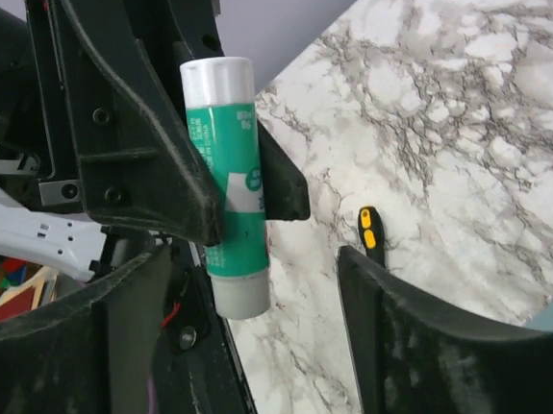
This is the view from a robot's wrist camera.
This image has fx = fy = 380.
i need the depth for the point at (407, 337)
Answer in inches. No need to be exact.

The point at (407, 337) sits about 3 in away.

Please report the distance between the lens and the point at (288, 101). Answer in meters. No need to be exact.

The camera is 0.61 m from the point at (288, 101).

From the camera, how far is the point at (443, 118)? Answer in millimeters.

It's 433 mm away.

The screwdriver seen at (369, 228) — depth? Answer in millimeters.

398 mm or so.

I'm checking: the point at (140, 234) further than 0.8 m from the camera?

nope

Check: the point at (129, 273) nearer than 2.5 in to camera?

nope

